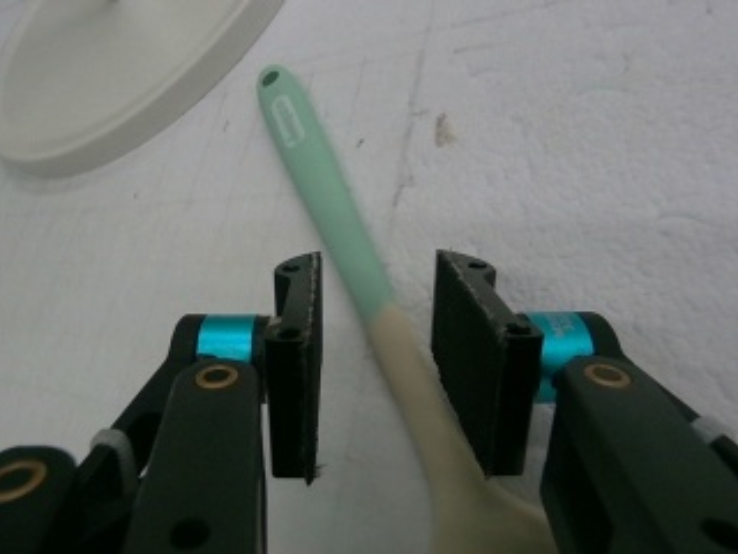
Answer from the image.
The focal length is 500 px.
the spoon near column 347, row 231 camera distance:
13.6 centimetres
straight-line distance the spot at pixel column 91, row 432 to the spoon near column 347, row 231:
10.0 centimetres
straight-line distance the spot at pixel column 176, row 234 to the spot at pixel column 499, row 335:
12.7 centimetres
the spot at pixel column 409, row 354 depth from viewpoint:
11.8 centimetres
